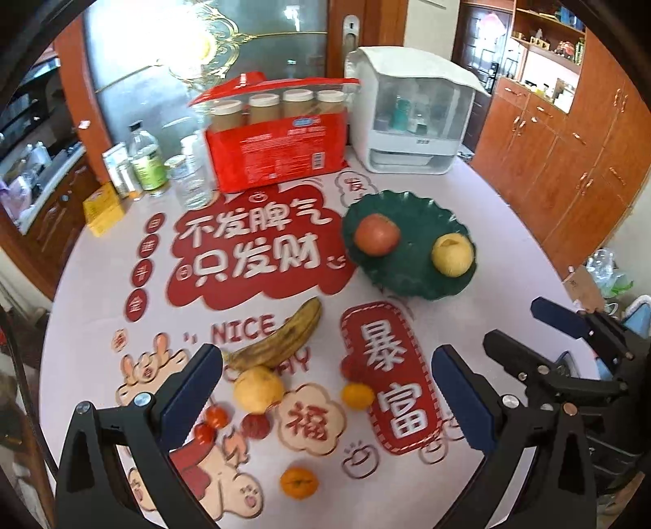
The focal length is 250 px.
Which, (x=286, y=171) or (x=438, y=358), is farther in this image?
(x=286, y=171)

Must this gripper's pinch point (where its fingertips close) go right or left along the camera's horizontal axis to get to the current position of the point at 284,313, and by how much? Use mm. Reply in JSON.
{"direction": "left", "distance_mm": 54}

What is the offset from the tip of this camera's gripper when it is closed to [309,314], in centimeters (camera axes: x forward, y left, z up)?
(17.8, 1.7, -1.3)

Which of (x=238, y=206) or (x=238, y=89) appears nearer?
(x=238, y=89)

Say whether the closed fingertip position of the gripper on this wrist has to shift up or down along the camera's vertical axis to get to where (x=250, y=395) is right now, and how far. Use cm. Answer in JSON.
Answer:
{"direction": "down", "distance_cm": 8.9}

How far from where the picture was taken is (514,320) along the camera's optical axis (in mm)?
334

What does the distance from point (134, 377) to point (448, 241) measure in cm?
51.9

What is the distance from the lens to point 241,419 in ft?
0.83

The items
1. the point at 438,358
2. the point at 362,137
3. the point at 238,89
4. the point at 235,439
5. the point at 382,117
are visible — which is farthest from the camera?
the point at 362,137

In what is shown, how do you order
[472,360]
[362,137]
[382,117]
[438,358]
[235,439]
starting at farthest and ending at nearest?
[362,137], [382,117], [472,360], [235,439], [438,358]

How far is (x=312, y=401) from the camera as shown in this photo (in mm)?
273

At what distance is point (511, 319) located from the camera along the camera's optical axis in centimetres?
33.6

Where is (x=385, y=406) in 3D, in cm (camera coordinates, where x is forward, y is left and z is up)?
(26.9, -7.5, -15.9)

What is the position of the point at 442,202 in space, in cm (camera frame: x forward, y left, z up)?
(49.5, -26.3, 16.2)

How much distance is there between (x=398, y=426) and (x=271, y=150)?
496mm

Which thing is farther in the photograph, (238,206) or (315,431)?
(238,206)

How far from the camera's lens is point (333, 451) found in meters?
0.24

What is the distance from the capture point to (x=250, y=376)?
0.24 metres

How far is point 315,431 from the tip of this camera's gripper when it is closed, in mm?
190

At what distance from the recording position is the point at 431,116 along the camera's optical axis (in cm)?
43.1

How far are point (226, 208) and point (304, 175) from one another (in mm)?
179

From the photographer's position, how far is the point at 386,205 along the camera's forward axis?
452 mm

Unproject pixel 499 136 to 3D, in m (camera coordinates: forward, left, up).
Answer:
(1.422, -1.426, 1.136)

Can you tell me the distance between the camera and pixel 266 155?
43.5 centimetres

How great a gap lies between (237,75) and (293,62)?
0.456 ft

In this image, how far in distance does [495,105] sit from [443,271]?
207.4 centimetres

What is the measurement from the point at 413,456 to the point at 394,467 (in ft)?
0.09
